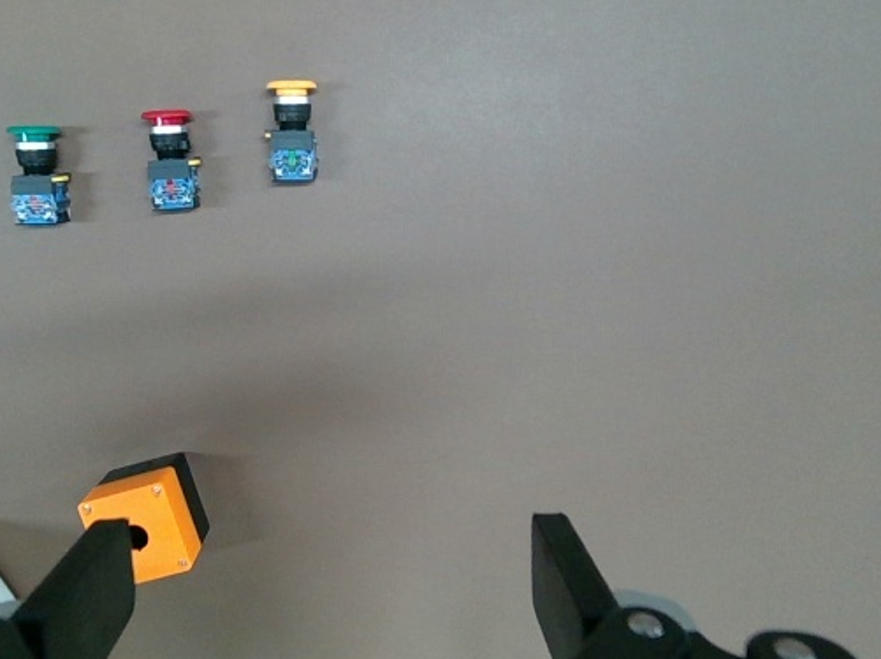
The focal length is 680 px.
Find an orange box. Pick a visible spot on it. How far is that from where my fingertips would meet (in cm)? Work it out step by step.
Where the fingertips would meet: at (331, 528), depth ≈ 16.4 cm
Orange box: at (152, 492), depth ≈ 53.3 cm
Forward = object depth − fingertip depth = 53.3 − 16.4 = 36.9 cm
Right of the fingertips ≈ -16.6 cm
Down from the fingertips ≈ 10.7 cm
Total distance = √(forward² + right² + down²) = √(36.9² + (-16.6)² + 10.7²) = 41.9 cm
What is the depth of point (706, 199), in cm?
56.0
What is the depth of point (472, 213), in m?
0.56
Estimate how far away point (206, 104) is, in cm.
54.8
